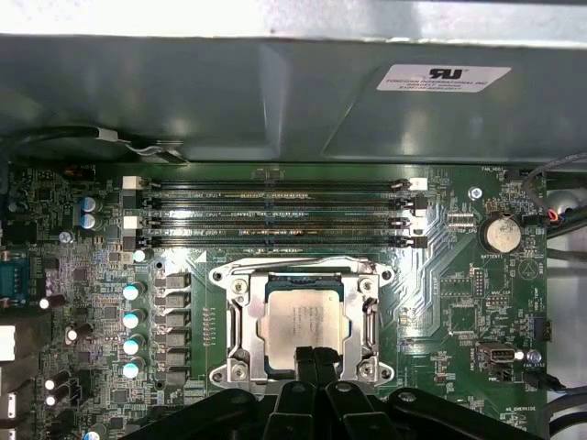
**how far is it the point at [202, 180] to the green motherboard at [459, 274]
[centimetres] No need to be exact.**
16 cm

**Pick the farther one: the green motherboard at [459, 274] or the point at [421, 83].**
the green motherboard at [459, 274]

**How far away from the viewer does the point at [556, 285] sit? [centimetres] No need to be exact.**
23 cm

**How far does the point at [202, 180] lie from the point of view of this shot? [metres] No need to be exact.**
0.20 m

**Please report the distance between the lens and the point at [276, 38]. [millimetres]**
55 mm

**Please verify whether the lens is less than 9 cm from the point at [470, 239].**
no

